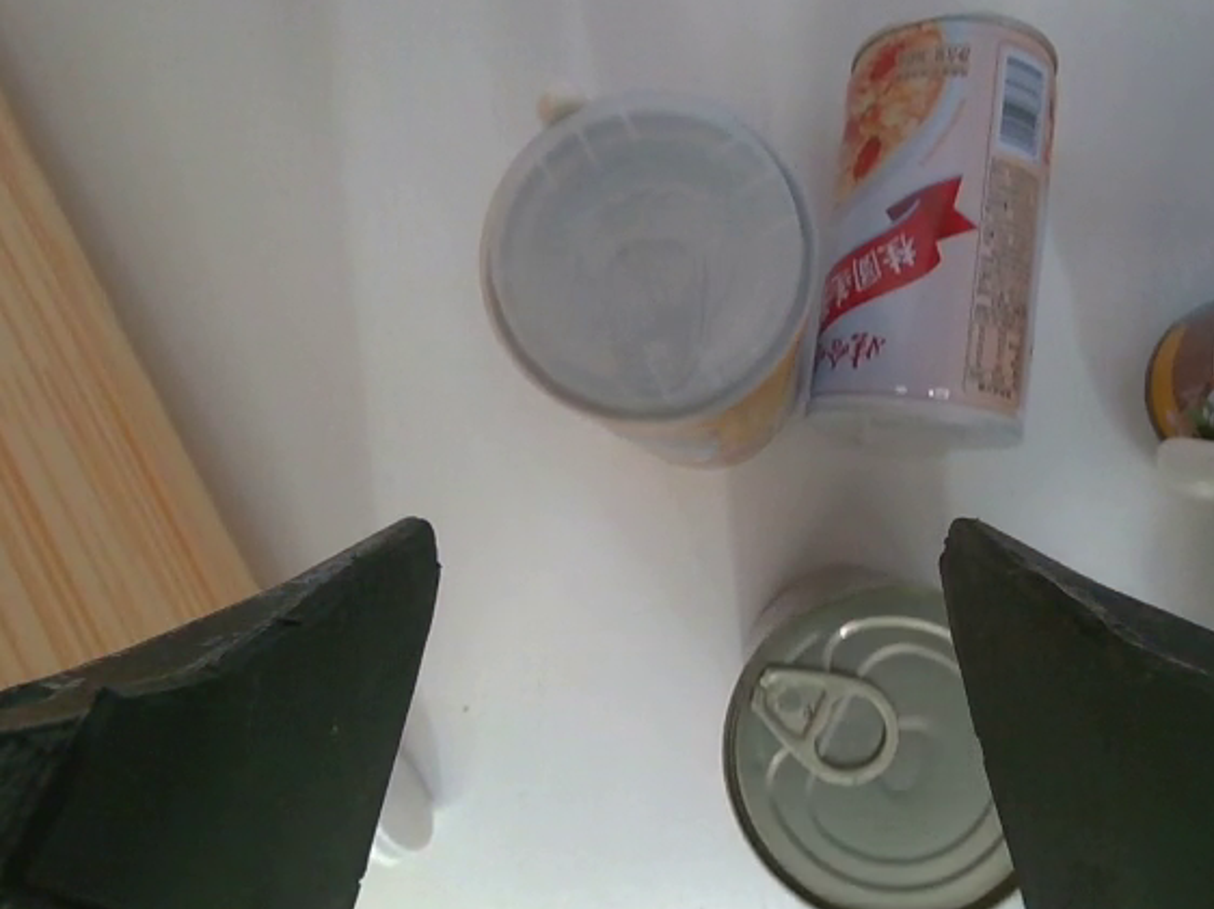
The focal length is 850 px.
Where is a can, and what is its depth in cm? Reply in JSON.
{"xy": [929, 299], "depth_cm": 23.3}
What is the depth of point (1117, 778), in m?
0.089
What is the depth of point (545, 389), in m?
0.165
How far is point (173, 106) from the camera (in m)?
0.329
